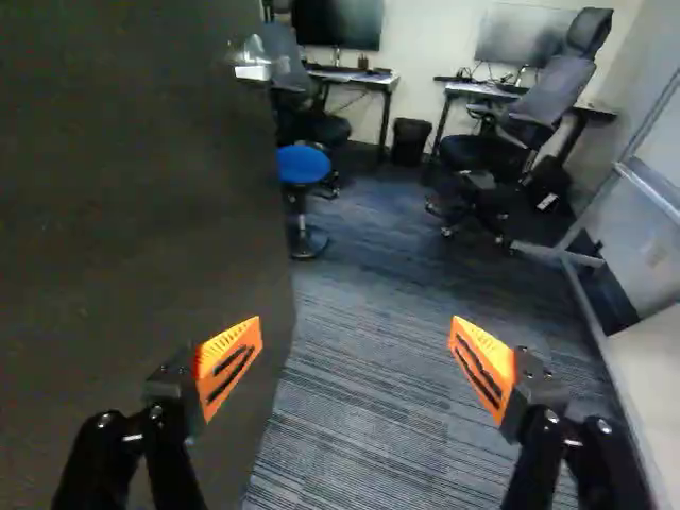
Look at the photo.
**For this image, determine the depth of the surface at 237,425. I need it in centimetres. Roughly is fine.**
63 centimetres

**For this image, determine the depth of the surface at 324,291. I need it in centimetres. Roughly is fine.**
137 centimetres

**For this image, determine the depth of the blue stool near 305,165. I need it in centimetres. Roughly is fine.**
123 centimetres

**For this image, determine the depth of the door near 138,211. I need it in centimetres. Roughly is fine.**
28 centimetres

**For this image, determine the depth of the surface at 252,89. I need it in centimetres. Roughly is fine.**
49 centimetres

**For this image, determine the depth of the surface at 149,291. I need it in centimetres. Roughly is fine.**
30 centimetres

